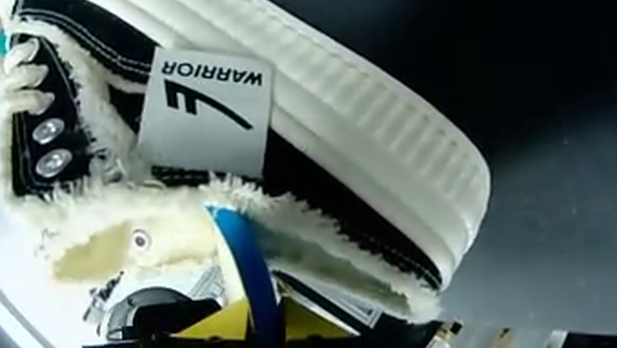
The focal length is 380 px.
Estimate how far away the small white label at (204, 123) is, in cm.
11.1
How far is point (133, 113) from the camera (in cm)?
11.8
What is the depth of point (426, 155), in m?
0.099
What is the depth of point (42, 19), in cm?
12.9
